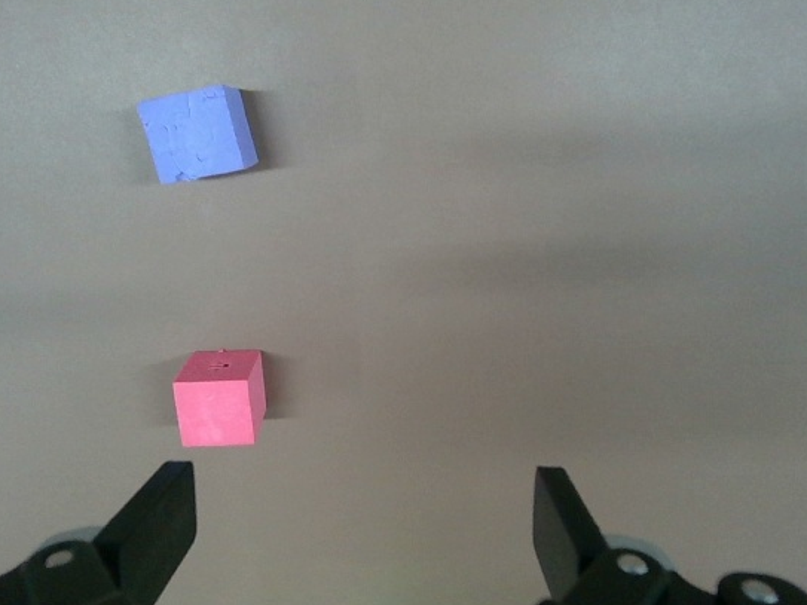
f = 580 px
please estimate depth for the pinkish-red block
Use centimeters. Roughly is fine.
Approximately 46 cm.

Looking through the gripper camera, what's the vertical distance between the gripper's aim line and the purple cube, in centimeters? Roughly is fine.
Up by 15 cm.

tcp to the purple cube along the approach axis, how far
Use centimeters. Roughly is fine.
Approximately 25 cm.

How far is the purple cube laterally from where the fingertips are, in centimeters? Roughly is fine.
Left by 13 cm.

How far is the pinkish-red block laterally from where the fingertips are, in centimeters? Roughly is fine.
Left by 13 cm.

